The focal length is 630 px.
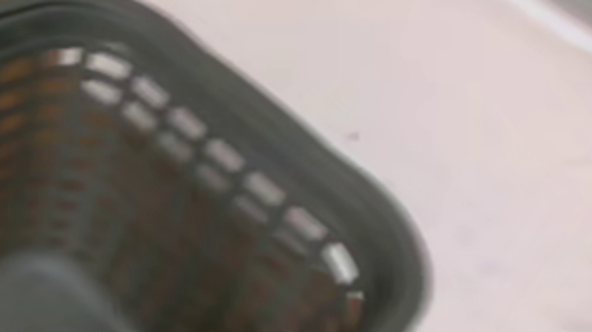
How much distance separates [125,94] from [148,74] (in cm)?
2.9

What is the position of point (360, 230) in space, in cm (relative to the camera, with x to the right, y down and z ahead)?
(3.7, 3.9, 38.1)

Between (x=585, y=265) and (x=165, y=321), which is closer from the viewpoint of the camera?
(x=165, y=321)

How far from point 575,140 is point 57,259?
0.448 meters

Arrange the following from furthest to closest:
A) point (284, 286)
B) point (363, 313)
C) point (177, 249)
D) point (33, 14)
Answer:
point (177, 249) > point (284, 286) > point (33, 14) > point (363, 313)

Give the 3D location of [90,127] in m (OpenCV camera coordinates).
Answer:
(-0.156, -0.029, 0.466)

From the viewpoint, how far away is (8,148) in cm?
44.0

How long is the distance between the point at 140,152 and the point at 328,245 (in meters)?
0.157

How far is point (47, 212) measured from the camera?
51.5 centimetres

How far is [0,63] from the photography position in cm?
38.1

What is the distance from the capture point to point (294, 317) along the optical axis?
0.430 m

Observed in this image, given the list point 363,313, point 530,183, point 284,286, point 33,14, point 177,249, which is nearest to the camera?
point 363,313

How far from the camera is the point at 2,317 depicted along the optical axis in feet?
1.596

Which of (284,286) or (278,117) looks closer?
(278,117)

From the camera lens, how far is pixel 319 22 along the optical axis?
0.593 metres

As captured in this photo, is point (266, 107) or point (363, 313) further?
point (266, 107)

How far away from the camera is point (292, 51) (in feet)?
2.024

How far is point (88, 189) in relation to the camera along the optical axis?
0.497 m

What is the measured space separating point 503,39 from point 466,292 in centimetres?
25.0

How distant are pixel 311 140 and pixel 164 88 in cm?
11.0

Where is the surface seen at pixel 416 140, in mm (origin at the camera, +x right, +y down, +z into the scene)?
(109, -23, 595)

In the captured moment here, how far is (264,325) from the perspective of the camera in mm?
453

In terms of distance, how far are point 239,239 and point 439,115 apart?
9.19 inches
